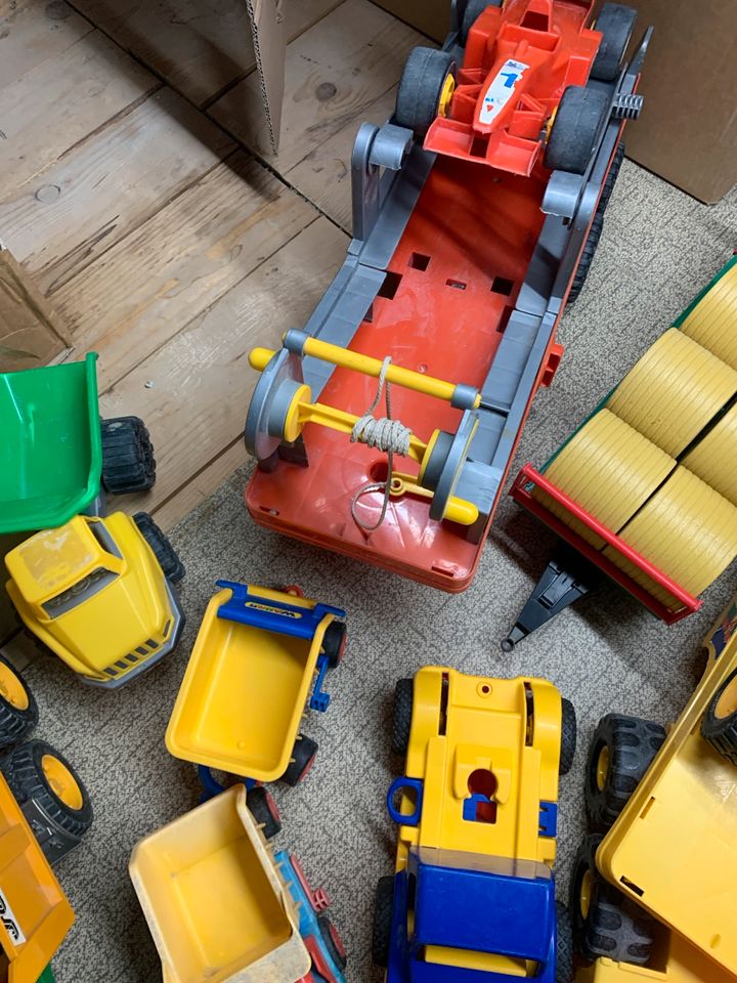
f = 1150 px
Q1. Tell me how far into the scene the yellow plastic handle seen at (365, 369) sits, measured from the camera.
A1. The camera is 31.6 inches from the yellow plastic handle seen at (365, 369).

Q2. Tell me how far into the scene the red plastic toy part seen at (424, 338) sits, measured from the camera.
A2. The camera is 36.8 inches from the red plastic toy part seen at (424, 338).

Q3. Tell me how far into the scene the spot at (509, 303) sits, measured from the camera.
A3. The camera is 37.1 inches from the spot at (509, 303).

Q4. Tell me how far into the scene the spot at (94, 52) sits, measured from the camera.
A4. The camera is 46.3 inches from the spot at (94, 52).

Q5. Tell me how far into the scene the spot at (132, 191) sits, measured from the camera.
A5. The camera is 44.2 inches from the spot at (132, 191).

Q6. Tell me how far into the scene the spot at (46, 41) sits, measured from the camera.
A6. The camera is 46.4 inches from the spot at (46, 41).

